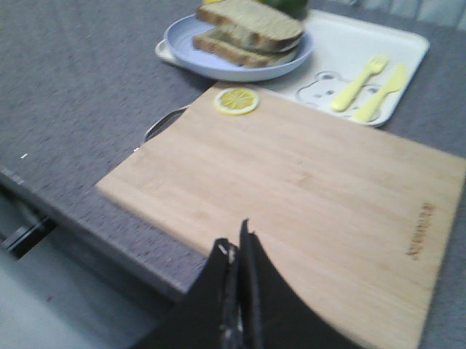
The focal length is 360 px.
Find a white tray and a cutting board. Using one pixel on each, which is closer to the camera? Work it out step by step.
White tray: at (346, 41), depth ≈ 61.6 cm
Cutting board: at (348, 203), depth ≈ 35.6 cm
Depths: 35.6 < 61.6
Closer to the camera: cutting board
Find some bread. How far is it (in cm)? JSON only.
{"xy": [255, 25], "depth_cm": 51.3}
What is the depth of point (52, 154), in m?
0.436
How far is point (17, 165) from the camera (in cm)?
42.4
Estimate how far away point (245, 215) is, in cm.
34.9
